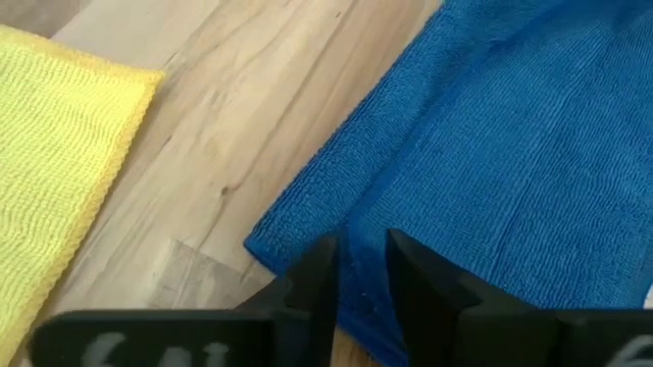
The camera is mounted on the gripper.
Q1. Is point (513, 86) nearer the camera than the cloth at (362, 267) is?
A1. No.

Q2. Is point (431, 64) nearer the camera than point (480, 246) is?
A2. No.

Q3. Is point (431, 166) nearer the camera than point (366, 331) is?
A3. No.

